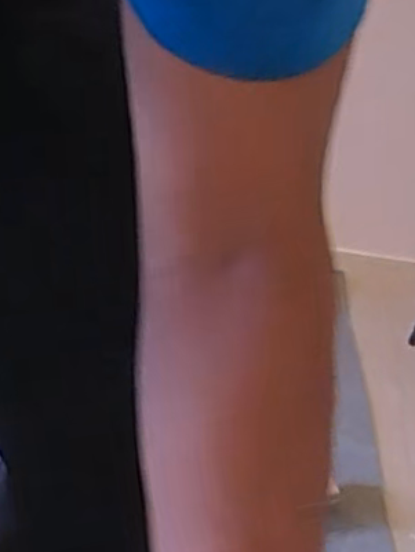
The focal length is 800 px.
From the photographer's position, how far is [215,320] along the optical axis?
1.046ft

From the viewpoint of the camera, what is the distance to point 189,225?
31.7cm

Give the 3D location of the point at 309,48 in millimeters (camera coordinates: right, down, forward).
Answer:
(33, -73, 268)

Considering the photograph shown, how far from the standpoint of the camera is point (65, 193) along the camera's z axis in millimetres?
524

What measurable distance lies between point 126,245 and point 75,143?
0.071m

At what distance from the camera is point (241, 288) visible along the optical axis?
0.314 meters

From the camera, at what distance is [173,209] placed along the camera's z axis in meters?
0.323

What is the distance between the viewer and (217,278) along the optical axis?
1.038 feet

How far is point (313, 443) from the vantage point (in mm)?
327

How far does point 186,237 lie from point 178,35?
8.1 centimetres

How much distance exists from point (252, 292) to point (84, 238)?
233 mm

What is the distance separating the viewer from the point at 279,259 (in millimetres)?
318

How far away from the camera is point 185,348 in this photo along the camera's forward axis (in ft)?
1.074

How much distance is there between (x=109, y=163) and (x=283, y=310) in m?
0.235

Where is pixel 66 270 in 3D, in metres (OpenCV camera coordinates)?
(-0.090, -0.002, 0.524)

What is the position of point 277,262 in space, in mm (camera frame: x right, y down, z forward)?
(28, -5, 318)
